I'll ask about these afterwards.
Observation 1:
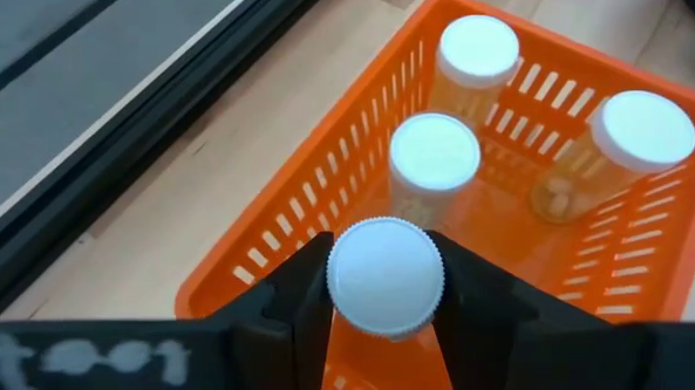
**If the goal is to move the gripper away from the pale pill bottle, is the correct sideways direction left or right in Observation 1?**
Left.

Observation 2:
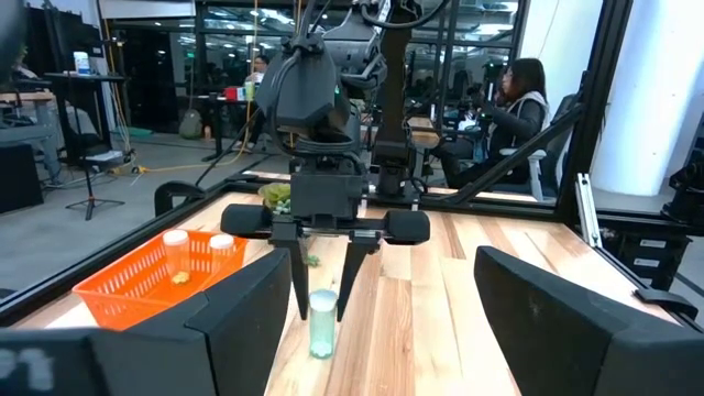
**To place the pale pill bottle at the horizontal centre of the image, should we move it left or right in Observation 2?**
Right.

